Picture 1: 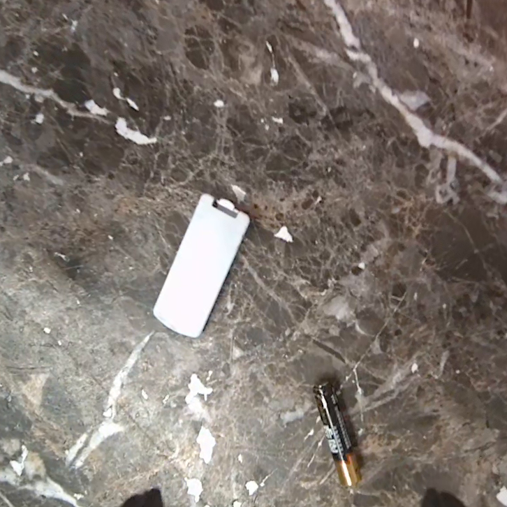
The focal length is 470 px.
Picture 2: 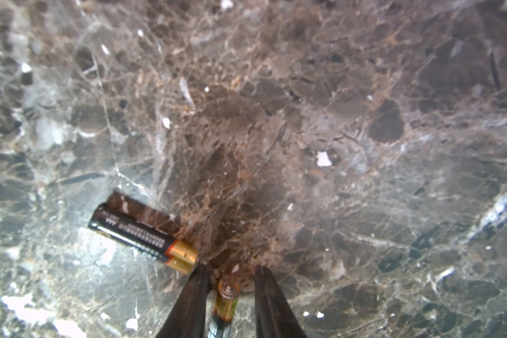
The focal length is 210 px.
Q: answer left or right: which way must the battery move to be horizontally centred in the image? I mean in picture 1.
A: Left
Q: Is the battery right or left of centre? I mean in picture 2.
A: Left
